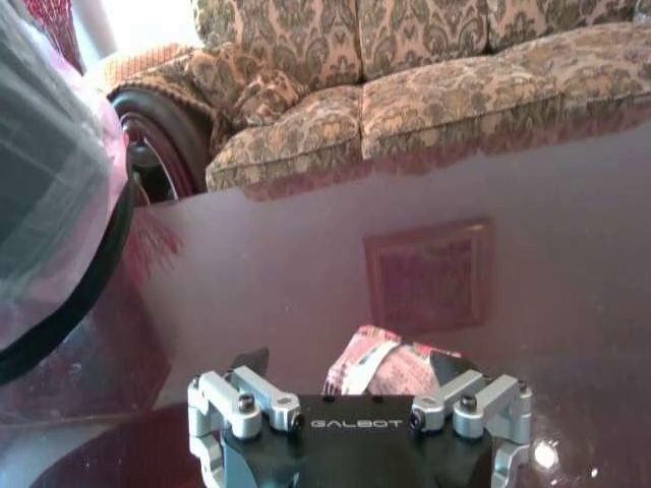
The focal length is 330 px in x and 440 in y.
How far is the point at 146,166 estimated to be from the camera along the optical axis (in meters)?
1.19

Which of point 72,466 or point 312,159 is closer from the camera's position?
point 72,466

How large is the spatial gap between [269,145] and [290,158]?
8.9 centimetres

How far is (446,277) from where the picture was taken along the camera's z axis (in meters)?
0.39

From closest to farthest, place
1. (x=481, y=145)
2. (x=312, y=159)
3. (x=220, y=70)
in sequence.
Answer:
(x=481, y=145) → (x=312, y=159) → (x=220, y=70)

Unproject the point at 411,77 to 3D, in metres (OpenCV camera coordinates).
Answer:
(0.322, -0.494, 1.273)

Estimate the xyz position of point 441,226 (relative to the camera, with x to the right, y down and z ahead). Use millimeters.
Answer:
(161, -24, 467)

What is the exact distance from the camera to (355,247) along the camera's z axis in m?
0.47

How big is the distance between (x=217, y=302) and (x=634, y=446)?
16.85 inches

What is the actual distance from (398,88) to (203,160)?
718 mm

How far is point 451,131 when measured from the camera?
948 millimetres

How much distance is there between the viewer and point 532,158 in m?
0.55

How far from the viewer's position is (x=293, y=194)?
2.125ft

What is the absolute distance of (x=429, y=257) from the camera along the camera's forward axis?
1.386ft

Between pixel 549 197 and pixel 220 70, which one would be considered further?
pixel 220 70

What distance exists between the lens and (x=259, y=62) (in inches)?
54.24

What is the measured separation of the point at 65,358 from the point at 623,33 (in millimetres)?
1635

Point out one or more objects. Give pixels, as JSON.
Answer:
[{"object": "crushed can", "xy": [381, 364]}]
